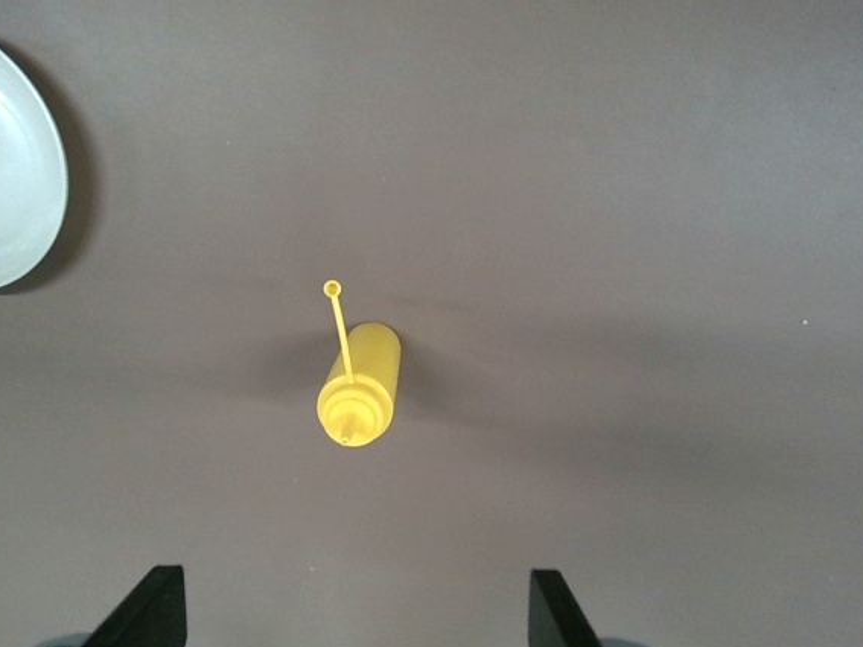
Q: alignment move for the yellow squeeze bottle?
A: left by 0.6 inches, up by 0.6 inches
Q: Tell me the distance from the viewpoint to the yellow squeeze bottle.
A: approx. 14.0 inches
